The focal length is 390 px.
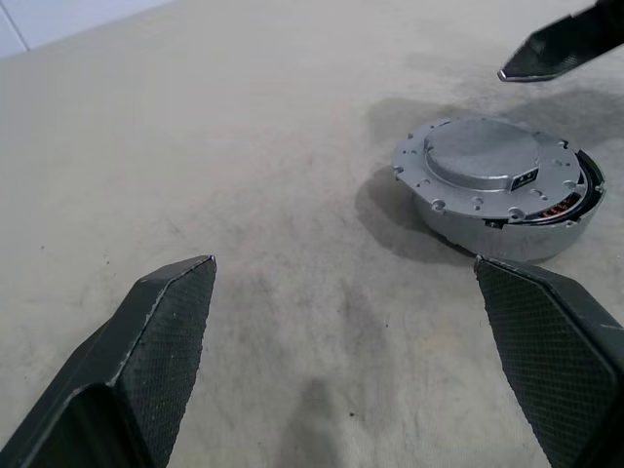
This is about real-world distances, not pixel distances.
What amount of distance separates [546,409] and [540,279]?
2.5 centimetres

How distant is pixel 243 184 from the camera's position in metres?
0.255

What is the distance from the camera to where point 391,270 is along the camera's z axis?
200mm

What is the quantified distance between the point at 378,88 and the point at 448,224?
0.189 metres

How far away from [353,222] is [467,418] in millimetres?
117

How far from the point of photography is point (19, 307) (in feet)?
0.661

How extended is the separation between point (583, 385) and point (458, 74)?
1.066 feet

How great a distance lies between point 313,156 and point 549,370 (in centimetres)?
22.0

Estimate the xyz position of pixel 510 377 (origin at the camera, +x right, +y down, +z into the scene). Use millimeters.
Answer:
(45, 32, 86)

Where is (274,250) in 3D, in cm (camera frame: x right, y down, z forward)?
(-2.2, 0.7, 21.4)

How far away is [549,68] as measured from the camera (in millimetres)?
198

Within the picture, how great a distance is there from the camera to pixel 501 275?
0.090 m

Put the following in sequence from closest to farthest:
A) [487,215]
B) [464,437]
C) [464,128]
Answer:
[464,437]
[487,215]
[464,128]

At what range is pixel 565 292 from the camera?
0.236ft

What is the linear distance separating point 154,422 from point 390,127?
262mm

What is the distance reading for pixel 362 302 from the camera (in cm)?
18.8

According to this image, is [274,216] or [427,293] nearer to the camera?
[427,293]

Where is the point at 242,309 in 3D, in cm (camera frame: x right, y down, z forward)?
(-3.6, 3.6, 18.9)

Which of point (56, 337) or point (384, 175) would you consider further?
point (384, 175)

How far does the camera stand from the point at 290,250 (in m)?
0.214

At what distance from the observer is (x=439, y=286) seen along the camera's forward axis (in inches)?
7.55

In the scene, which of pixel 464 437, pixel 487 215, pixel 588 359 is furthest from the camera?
pixel 487 215

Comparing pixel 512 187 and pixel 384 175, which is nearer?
pixel 512 187
